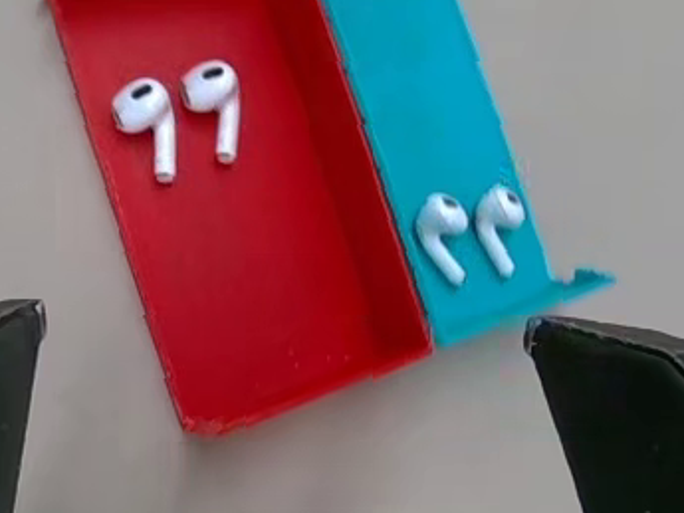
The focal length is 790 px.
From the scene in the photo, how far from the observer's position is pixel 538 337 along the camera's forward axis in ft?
0.35

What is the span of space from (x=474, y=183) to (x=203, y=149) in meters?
0.10

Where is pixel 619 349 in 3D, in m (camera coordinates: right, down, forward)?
(0.029, 0.010, 0.086)

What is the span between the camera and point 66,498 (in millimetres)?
214

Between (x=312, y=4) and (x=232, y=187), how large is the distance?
0.06 metres

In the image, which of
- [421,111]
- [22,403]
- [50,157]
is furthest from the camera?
[421,111]

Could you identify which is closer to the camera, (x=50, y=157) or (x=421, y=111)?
(x=50, y=157)

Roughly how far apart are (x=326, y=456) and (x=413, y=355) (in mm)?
46

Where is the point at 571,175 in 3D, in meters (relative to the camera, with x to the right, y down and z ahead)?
(0.085, -0.030, 0.309)

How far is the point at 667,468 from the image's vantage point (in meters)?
0.08

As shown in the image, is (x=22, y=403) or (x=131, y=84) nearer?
(x=22, y=403)

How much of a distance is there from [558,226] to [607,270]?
26 millimetres

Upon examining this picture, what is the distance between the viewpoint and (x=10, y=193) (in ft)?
0.73

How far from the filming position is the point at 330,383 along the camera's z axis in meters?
0.23

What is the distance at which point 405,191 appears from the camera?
10.85 inches

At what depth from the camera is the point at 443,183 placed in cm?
28.2

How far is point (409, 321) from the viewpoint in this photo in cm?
24.1

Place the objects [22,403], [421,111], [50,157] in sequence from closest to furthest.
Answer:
[22,403] < [50,157] < [421,111]

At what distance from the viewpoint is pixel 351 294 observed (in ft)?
0.85

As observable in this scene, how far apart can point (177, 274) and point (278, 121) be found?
0.201 ft

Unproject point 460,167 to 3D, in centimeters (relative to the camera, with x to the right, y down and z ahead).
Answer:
(4.1, -3.1, 28.6)

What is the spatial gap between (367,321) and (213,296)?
0.05 meters

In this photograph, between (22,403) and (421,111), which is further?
(421,111)
